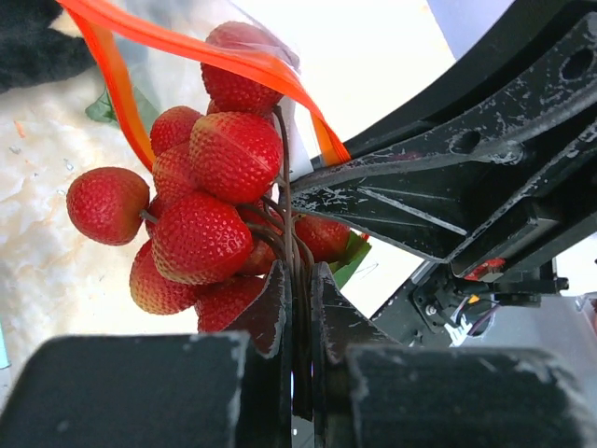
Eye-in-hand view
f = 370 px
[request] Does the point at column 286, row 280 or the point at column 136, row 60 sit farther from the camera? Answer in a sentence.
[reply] The point at column 136, row 60 is more distant.
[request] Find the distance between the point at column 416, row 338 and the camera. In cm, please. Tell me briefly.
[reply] Depth: 47.7 cm.
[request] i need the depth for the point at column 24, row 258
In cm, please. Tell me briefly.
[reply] Somewhere near 28.9 cm.
